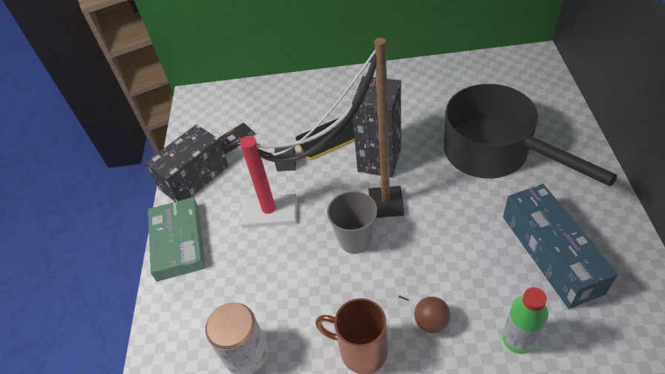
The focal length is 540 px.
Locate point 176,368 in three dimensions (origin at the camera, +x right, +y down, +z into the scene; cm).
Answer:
(-25.0, 29.0, 87.1)

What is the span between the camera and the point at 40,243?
2255mm

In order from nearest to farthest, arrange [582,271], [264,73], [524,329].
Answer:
[524,329] < [582,271] < [264,73]

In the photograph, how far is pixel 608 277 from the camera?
82.8 cm

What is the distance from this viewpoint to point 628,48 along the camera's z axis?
0.966 metres

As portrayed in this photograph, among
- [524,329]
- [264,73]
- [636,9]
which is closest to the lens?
[524,329]

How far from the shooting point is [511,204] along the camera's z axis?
94.0cm

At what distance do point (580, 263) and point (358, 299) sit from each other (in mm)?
353

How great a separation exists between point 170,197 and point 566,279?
2.433 ft

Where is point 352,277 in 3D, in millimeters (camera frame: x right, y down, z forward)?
(34, 158, 944)

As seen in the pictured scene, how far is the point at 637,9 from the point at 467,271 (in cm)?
52.9

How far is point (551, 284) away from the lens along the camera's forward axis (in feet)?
2.936

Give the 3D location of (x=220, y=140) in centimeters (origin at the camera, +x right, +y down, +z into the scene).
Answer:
(-24.4, -10.1, 119.0)

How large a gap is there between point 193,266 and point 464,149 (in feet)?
1.775

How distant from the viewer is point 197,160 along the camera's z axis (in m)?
1.059

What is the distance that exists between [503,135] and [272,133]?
0.486m

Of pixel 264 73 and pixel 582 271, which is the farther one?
pixel 264 73

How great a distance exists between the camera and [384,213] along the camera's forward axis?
1007 mm

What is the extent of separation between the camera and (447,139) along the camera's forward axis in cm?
105.6

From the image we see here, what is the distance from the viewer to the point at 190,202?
104.5 cm

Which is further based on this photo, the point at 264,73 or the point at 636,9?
the point at 264,73

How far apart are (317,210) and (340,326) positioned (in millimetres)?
282
